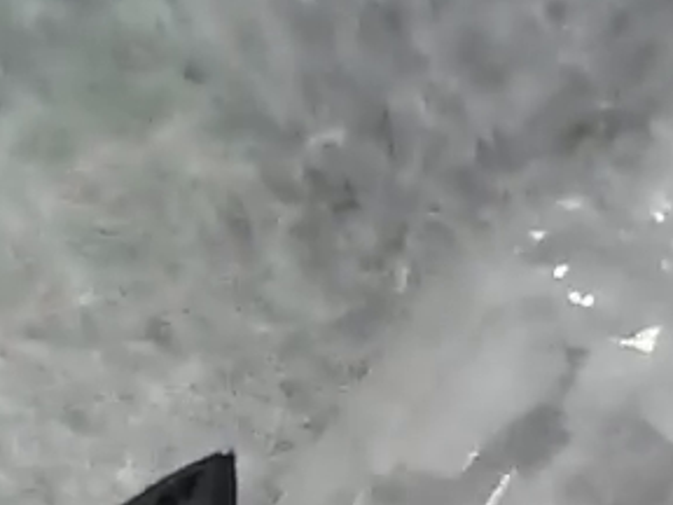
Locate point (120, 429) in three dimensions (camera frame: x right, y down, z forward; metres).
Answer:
(-0.034, 0.028, 0.166)

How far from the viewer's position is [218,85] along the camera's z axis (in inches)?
6.05

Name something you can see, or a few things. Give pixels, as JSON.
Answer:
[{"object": "capless clear bottle", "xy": [519, 468]}]

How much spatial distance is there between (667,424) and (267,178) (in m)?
0.071

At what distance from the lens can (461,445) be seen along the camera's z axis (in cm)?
16.0

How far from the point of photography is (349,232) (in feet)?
0.516

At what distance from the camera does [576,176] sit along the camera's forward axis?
0.154 meters

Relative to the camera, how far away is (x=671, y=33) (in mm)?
149

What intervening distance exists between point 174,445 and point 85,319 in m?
0.024

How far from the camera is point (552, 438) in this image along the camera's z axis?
157 mm

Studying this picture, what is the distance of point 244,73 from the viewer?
153 mm

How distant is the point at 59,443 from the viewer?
0.168 m

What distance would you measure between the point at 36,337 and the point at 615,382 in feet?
0.292

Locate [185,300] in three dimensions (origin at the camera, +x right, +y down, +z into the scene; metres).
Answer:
(-0.023, 0.007, 0.161)

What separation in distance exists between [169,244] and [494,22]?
5.7 cm
